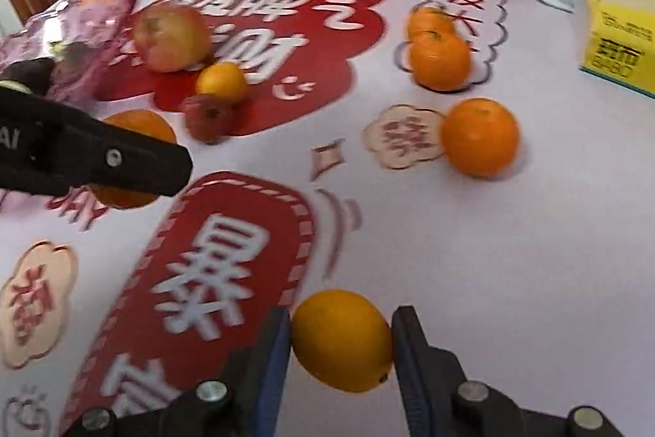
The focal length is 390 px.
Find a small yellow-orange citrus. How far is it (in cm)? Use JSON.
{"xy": [343, 340], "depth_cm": 11.1}
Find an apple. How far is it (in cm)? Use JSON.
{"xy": [172, 36], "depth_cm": 26.3}
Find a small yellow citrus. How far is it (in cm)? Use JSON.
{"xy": [222, 83], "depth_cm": 24.7}
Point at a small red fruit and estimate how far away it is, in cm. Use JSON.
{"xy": [209, 118], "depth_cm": 23.3}
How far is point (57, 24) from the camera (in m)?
0.319
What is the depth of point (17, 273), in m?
0.205
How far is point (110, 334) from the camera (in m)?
0.179
